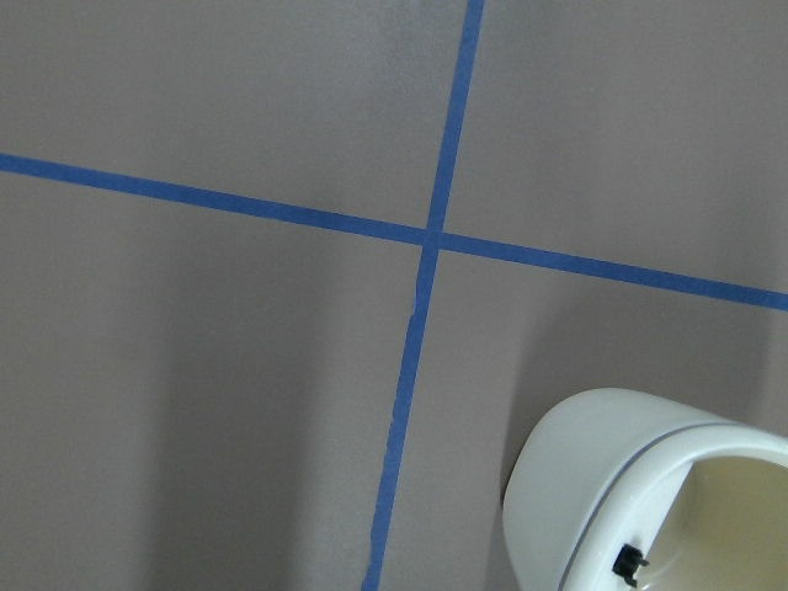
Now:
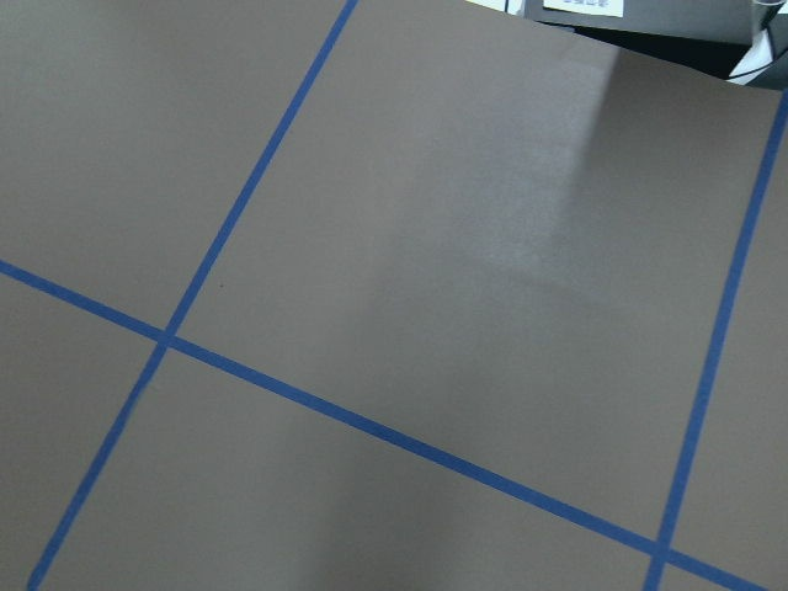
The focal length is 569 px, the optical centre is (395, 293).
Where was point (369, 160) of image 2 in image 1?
out of view
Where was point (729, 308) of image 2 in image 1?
out of view
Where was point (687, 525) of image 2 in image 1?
[460, 201]
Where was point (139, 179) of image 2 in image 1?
out of view
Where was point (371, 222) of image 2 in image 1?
out of view
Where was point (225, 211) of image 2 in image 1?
out of view
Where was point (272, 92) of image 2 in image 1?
out of view
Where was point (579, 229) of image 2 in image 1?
out of view
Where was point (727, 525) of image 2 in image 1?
[506, 191]
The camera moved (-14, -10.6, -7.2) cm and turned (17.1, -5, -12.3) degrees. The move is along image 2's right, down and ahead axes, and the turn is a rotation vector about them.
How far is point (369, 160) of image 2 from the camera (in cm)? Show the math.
In image 1: out of view, so can't triangulate
Estimated depth ~ 49.7 cm
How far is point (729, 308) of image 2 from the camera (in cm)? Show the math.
In image 1: out of view, so can't triangulate
Estimated depth ~ 44.8 cm
